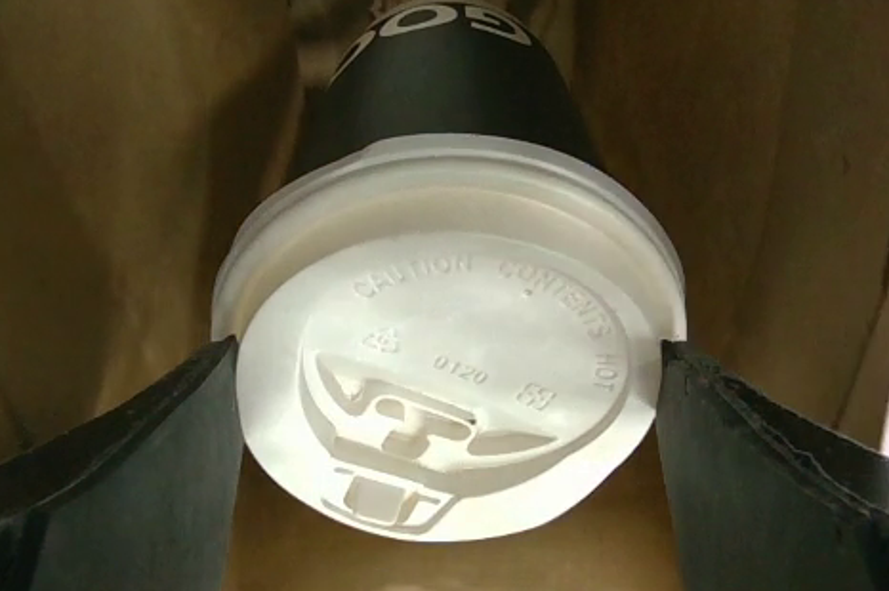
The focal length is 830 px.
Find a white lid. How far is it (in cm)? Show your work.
Position in the image: (451, 292)
Endpoints: (243, 338), (680, 338)
Span in the image = 680 - 243 = 437 px
Actual span ≈ 7.3 cm
Distance = focal length · actual span / span in the image = 830 · 7.3 / 437 = 13.9 cm
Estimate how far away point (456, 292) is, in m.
0.134
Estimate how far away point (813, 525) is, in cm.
8.1
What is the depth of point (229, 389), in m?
0.131
